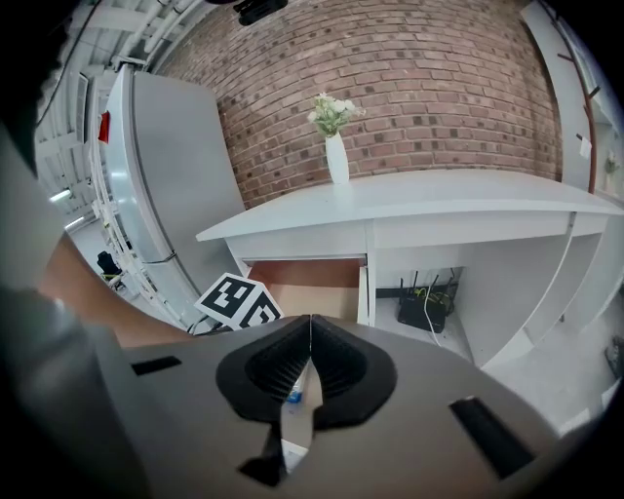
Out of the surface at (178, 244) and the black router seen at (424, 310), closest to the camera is the surface at (178, 244).
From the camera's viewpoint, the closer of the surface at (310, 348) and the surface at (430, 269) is the surface at (310, 348).
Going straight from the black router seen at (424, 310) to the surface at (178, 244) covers one hundred twenty-two centimetres.
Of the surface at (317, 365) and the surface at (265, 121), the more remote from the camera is the surface at (265, 121).
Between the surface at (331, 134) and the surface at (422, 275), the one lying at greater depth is the surface at (422, 275).
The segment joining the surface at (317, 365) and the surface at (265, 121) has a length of ninety-five centimetres.
